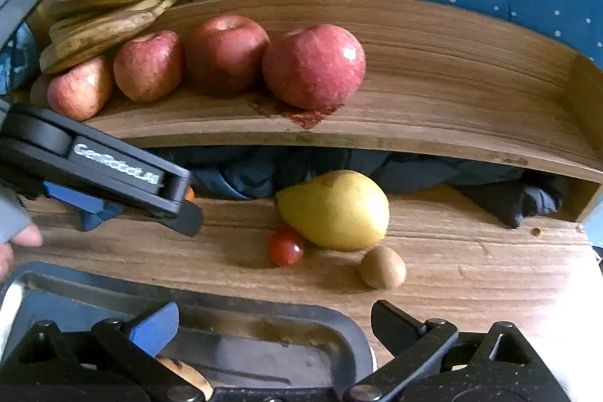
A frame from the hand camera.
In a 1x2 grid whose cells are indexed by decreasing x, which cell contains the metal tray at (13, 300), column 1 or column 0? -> Column 1.
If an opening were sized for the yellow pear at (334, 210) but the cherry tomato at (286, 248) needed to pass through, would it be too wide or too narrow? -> Too wide.
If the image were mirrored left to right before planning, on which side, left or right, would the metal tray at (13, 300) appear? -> Right.
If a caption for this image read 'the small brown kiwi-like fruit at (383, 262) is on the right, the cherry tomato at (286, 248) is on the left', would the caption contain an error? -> No.
